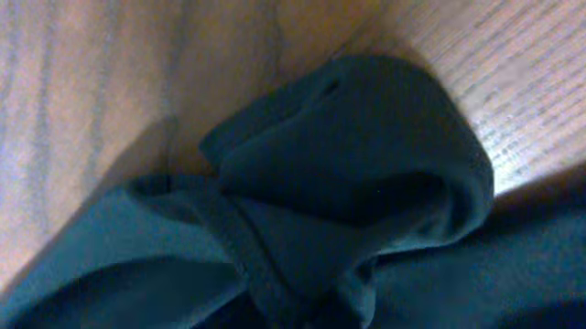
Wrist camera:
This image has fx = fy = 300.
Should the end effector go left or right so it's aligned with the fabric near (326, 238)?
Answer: Hmm, right.
